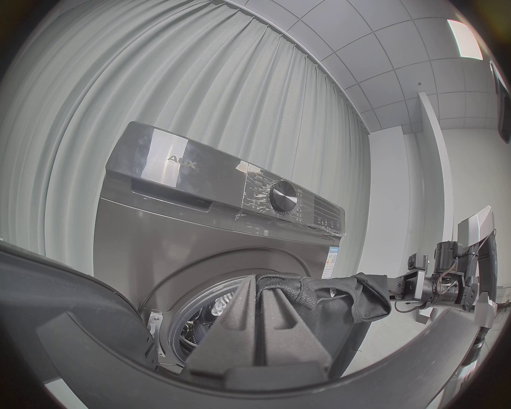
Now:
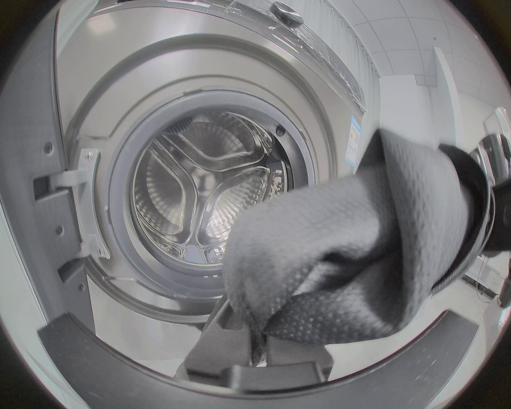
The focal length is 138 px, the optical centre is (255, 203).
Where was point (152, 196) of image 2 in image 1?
hidden
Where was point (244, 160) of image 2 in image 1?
hidden
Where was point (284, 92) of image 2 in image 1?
[274, 265]
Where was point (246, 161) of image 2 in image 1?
hidden
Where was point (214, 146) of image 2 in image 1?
hidden
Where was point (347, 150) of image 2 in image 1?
[323, 273]
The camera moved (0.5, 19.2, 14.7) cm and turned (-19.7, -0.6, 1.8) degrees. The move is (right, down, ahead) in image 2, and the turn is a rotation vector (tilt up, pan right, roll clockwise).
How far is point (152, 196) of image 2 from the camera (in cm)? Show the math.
Same point in image 1: hidden, so can't triangulate
Depth by eye: about 36.3 cm
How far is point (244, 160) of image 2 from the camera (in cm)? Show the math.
Same point in image 1: hidden, so can't triangulate
Depth by eye: about 47.1 cm
